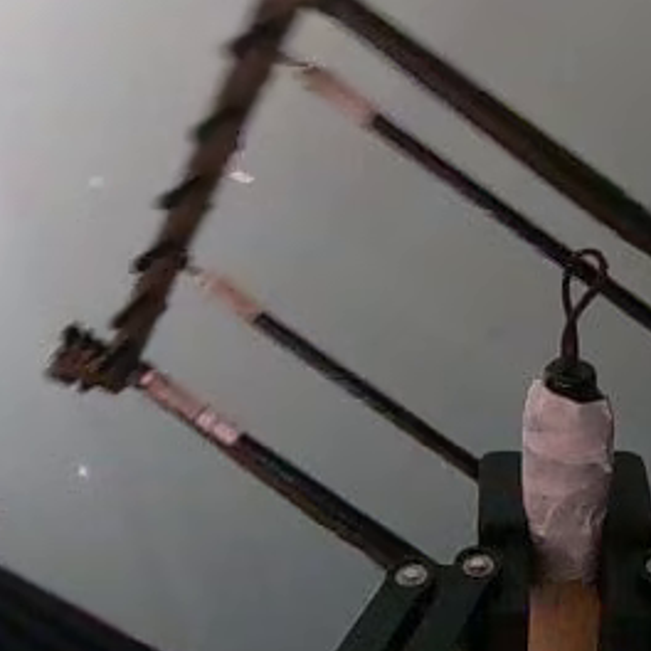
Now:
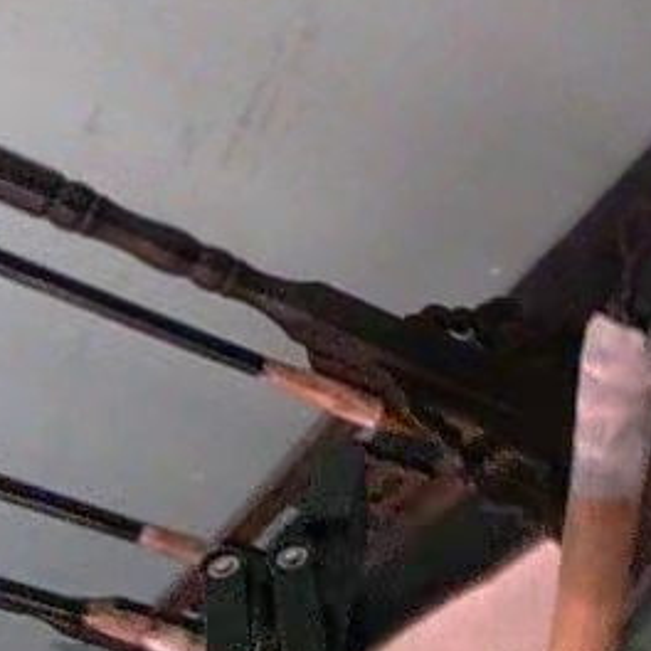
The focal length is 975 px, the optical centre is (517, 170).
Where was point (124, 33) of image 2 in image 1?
[594, 97]
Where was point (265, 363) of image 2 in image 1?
out of view
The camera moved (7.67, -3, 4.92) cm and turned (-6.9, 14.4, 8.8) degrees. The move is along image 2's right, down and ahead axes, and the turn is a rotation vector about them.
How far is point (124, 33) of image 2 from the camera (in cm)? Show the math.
Match in image 1: (594, 97)
Lens distortion: small
Without the rotation = (594, 97) rotated by (6.9, -14.4, -8.8) degrees = (325, -17)
Shift in x = 325 - 124 = 201 px
Pixels from centre = 325 - 517 = -192 px
Depth = (focal length · move right - pixels from centre · move ahead) / shift = (975 · 7.67 - (-192) · 4.92) / 201 = (7478.25 - (-944.64)) / 201 = 8422.89 / 201 = 41.9 cm
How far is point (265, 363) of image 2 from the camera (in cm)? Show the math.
Match in image 1: out of view, so can't triangulate
Estimated depth ≈ 28.1 cm
